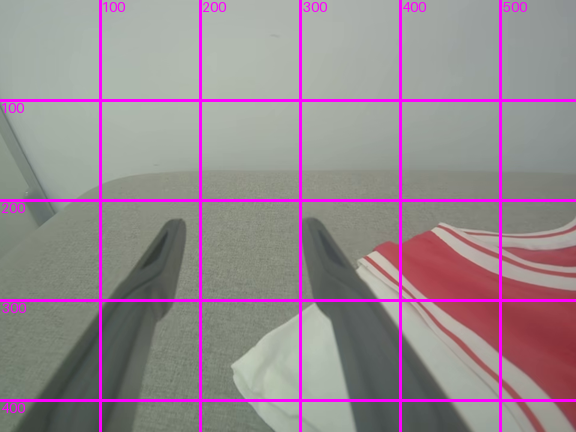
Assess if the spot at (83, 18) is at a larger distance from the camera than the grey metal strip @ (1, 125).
no
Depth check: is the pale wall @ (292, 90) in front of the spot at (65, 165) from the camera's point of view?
yes
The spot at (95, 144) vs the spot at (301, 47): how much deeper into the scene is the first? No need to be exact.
It's 127 millimetres farther away.
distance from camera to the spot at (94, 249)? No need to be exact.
The spot at (94, 249) sits about 273 millimetres away.
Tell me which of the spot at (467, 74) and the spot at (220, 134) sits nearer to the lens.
The spot at (467, 74) is nearer.
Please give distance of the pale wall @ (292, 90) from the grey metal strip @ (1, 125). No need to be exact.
631 millimetres or so.
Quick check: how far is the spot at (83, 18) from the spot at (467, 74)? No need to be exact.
It comes to 638 millimetres.
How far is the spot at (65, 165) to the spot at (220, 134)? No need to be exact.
Around 402 millimetres, point to point.
